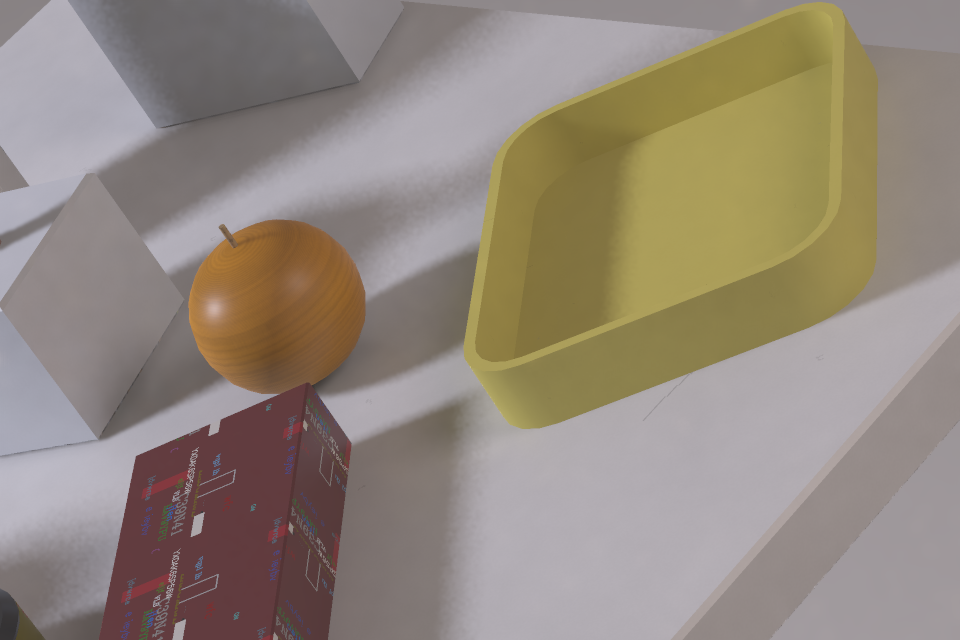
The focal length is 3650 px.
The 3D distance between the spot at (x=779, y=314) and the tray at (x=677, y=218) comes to 0.4 feet.
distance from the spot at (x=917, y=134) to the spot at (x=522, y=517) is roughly 0.7 feet
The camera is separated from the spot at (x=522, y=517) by 4.1 feet.
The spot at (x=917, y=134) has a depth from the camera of 4.3 feet.
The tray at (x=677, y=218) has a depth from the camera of 4.4 feet.
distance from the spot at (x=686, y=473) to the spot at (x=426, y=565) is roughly 0.3 feet
